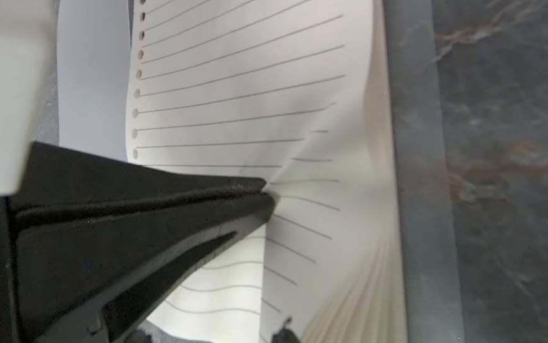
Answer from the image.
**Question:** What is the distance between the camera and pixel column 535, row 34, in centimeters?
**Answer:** 9.4 cm.

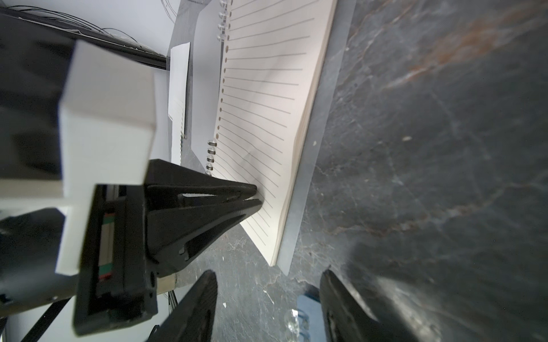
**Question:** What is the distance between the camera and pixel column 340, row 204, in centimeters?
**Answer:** 9.9 cm.

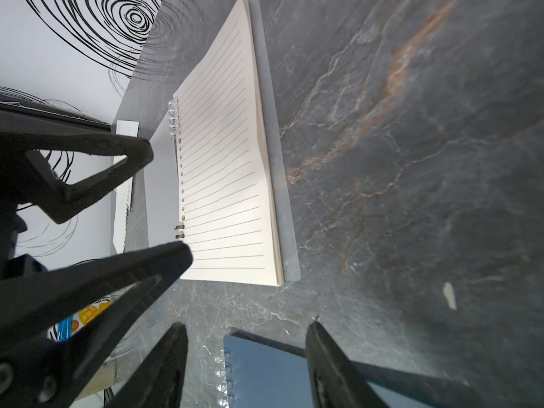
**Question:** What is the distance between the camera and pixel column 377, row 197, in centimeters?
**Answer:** 11.3 cm.

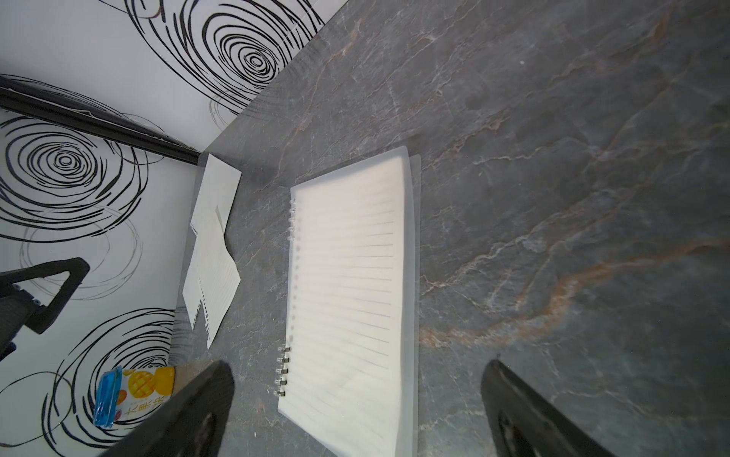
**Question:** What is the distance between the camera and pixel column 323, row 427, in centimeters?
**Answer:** 21.7 cm.

